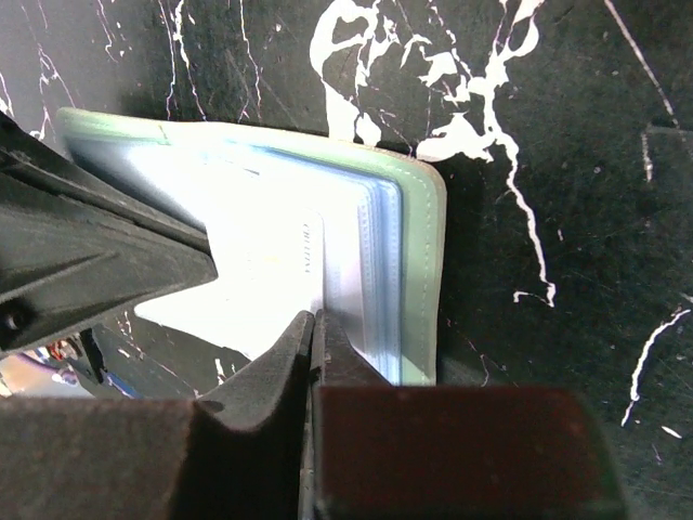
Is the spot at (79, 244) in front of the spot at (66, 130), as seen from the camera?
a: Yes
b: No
a: Yes
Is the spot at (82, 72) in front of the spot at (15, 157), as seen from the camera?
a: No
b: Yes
a: No
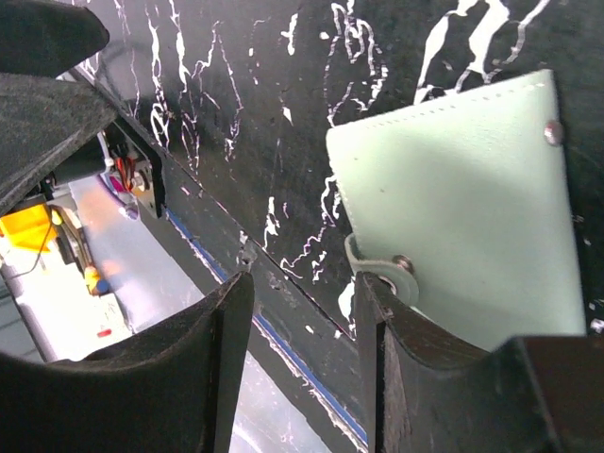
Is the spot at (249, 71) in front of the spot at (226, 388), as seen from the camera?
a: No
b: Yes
a: No
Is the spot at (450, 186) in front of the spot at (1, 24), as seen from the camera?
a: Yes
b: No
a: Yes
